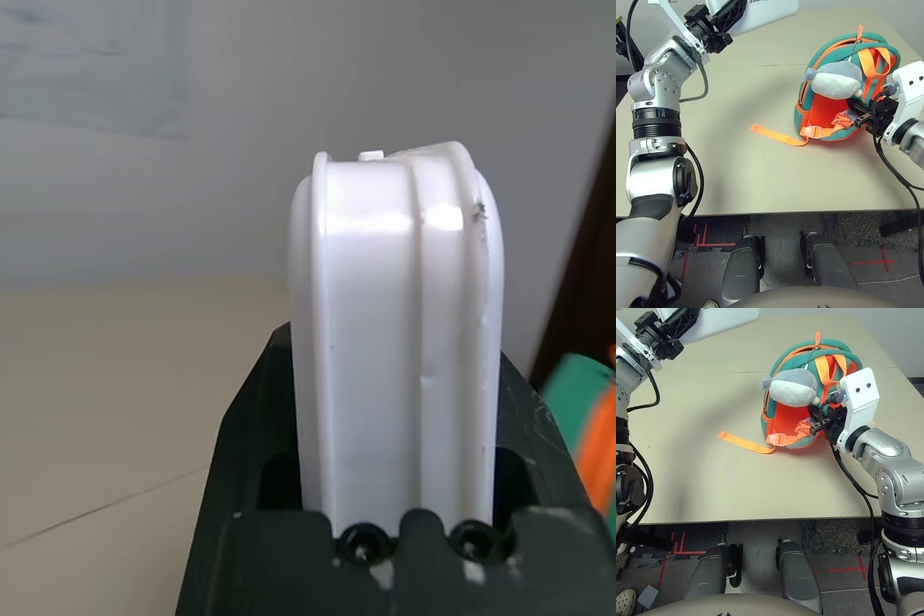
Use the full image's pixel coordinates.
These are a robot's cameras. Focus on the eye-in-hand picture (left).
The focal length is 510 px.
Distance of the white pencil case @ (394, 319) from the lens? Tell me briefly. 6.4 cm from the camera.
Distance of the point at (358, 204) from the lens? Tell me briefly. 6.6 cm from the camera.
Distance of the point at (540, 493) from the lens? Tell me briefly. 6.5 cm from the camera.
Distance of the point at (403, 328) from the lens? Tell me briefly. 6.4 cm from the camera.
Distance of the point at (599, 442) from the lens? Tell me briefly. 25.6 cm from the camera.
